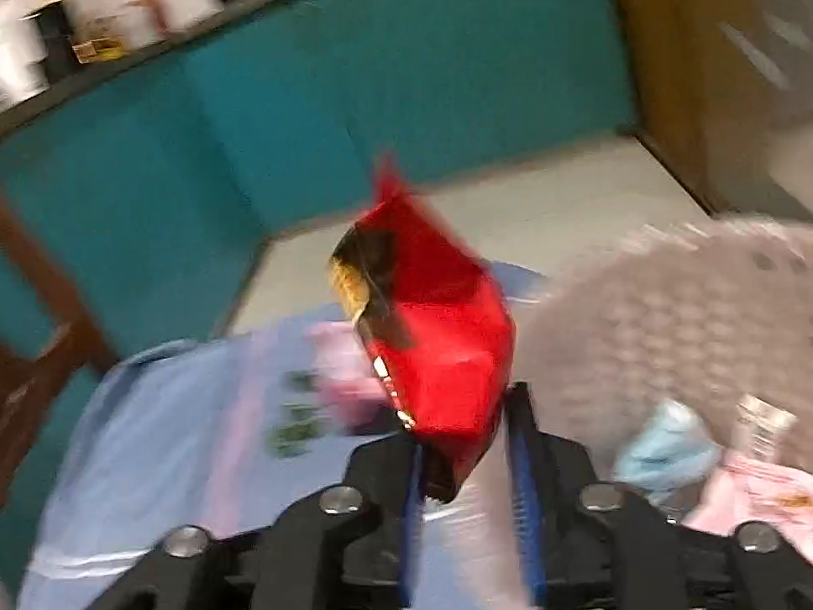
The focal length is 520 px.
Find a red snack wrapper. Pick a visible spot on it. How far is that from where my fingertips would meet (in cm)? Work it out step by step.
Where the fingertips would meet: pixel (477, 413), depth ≈ 12.9 cm
Red snack wrapper: pixel (426, 306), depth ≈ 11.0 cm
Ahead = object depth - fingertip depth = 11.0 - 12.9 = -1.9 cm
Right of the fingertips ≈ -1.1 cm
Down from the fingertips ≈ -2.9 cm
Total distance = sqrt(ahead^2 + right^2 + down^2) = sqrt((-1.9)^2 + (-1.1)^2 + (-2.9)^2) = 3.6 cm
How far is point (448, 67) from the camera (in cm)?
138.5
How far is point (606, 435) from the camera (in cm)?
34.9
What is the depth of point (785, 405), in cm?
31.3
